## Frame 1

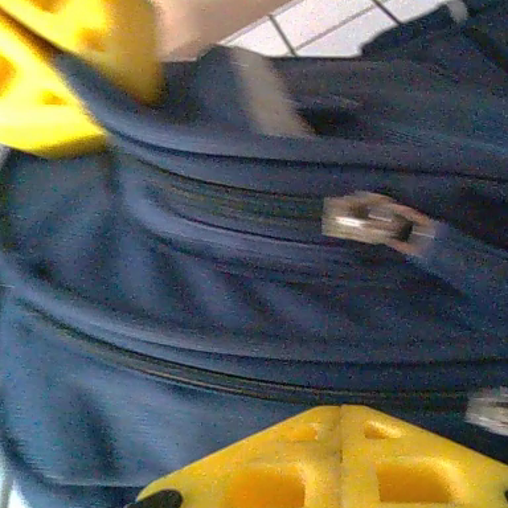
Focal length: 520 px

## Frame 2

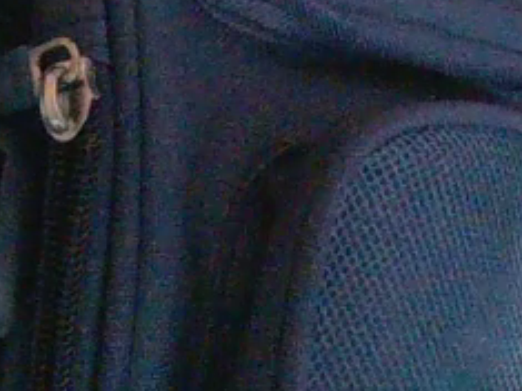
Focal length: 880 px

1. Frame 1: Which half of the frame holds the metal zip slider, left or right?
right
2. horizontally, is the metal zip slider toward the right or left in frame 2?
left
